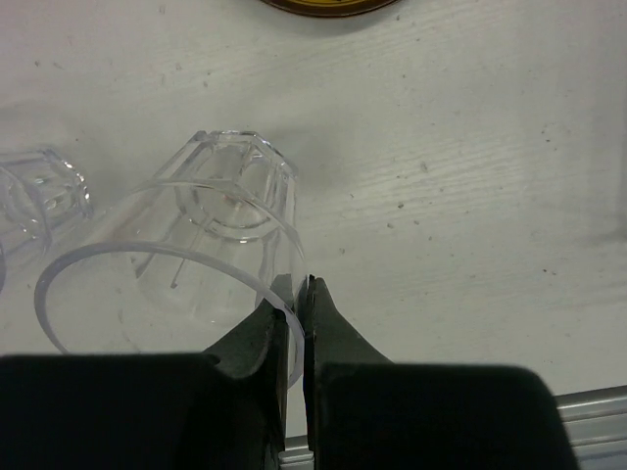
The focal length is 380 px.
Point [293, 400]: less than 2 cm from camera?
=> No
Point [516, 269] or point [585, 34]: which one is farther away from the camera?
=> Point [516, 269]
From where this photo was taken, how far away is point [457, 290]?
=> 27.7 cm
Could you check which is nearer to the camera, point [302, 117] or point [4, 258]?
=> Point [302, 117]
Work out how far point [608, 204] is from the camera's viewpoint.
=> 25.1 cm
Using depth, how far is point [457, 290] from point [302, 117]?
=> 16.3 cm
Between point [585, 34] and point [608, 204], how far is it?
=> 10.8 cm
